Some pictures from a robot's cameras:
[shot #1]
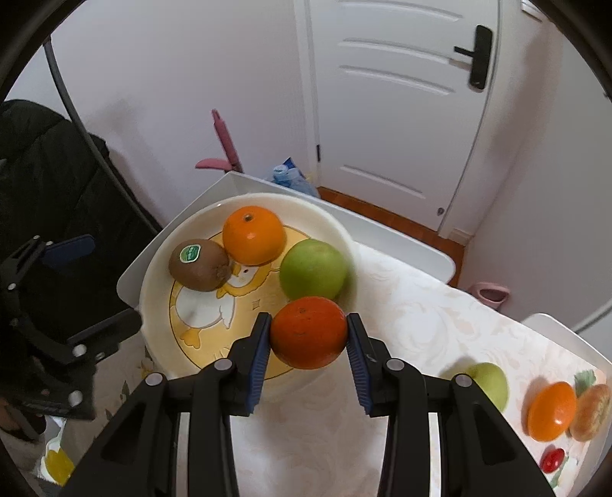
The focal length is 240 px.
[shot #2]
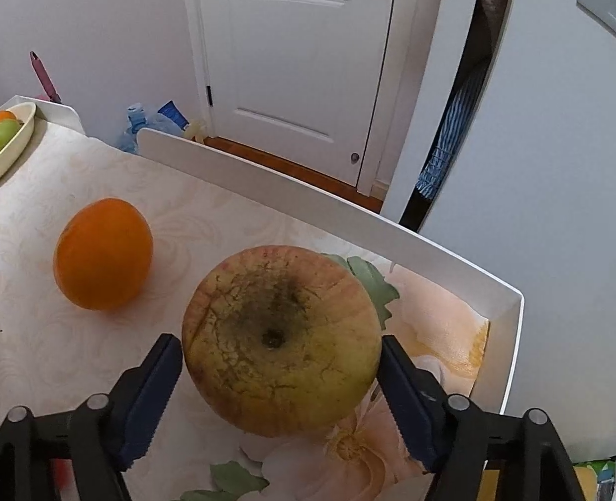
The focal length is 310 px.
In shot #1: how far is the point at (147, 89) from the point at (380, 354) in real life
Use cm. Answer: Best guess: 73.4 centimetres.
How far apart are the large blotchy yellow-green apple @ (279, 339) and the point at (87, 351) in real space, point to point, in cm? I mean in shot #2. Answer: About 11.8 centimetres apart.
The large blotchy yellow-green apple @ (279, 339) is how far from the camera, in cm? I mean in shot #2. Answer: About 9.0 centimetres from the camera.
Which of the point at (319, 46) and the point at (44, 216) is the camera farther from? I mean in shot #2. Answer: The point at (319, 46).
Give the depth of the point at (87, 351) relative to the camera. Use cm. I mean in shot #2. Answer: Roughly 12.7 centimetres from the viewpoint.
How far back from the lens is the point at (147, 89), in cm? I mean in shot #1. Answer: 38.7 centimetres from the camera.
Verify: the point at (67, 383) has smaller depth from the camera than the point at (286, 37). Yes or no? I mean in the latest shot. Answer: Yes
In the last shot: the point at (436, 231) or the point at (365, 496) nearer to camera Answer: The point at (365, 496) sits closer.
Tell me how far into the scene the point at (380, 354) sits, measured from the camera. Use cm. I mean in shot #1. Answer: Approximately 8.1 centimetres.
